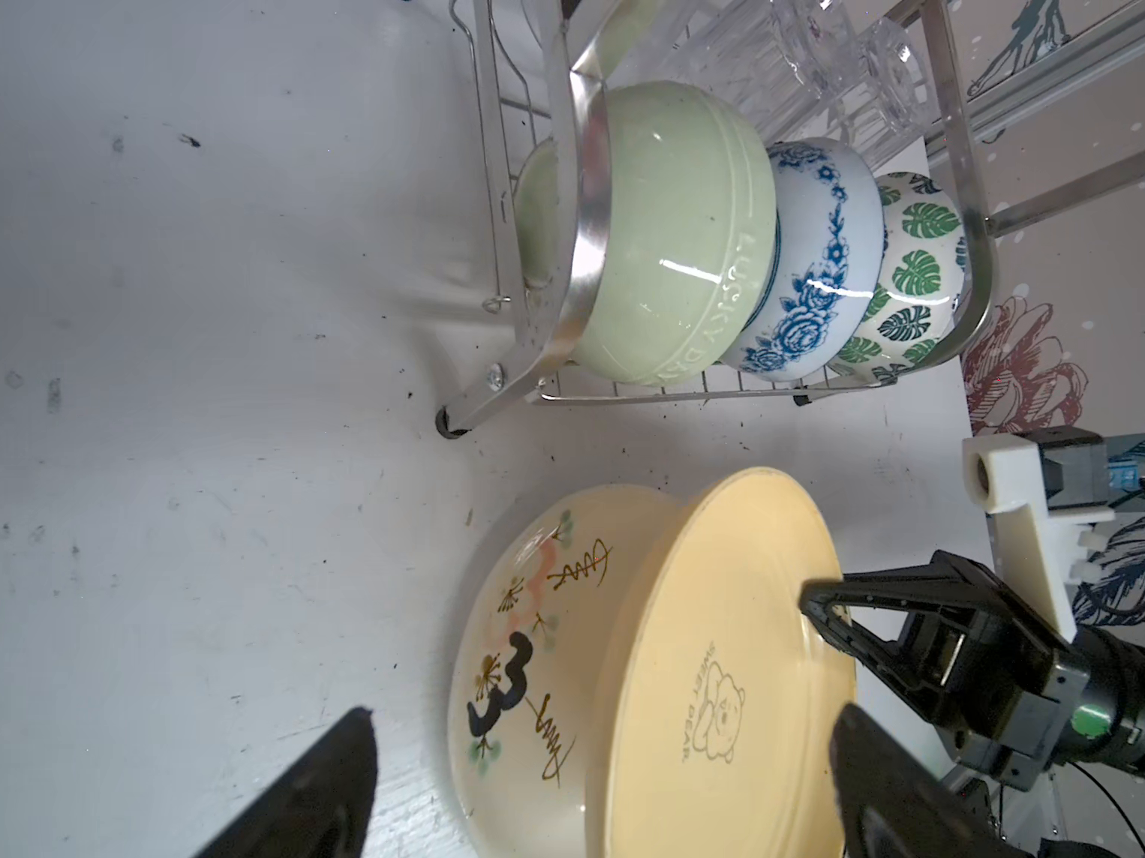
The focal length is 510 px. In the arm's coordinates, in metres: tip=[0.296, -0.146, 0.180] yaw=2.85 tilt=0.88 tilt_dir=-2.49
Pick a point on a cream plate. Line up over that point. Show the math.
Cream plate: pixel (531, 662)
Going straight down, the gripper lands at: (378, 629)
Gap right in the image ≈ 0.073 m
Gap up in the image ≈ -0.020 m
Image right, in the arm's axes = (cos(yaw), sin(yaw)) = (cos(2.85), sin(2.85)) = (-0.958, 0.287)
Image up, in the arm's axes = (-sin(yaw), cos(yaw)) = (-0.287, -0.958)
Move = gap right × image right + gap up × image up = 0.073 × (-0.958, 0.287) + (-0.020) × (-0.287, -0.958) = (-0.064, 0.040) m
New position = tip + move = (0.296, -0.146) + (-0.064, 0.040) = (0.232, -0.106) m
Length of the move = √((-0.064)² + 0.040²) = 0.075 m
Lined up before the move (within 0.02 m)? 0.075 ≥ 0.02, so no
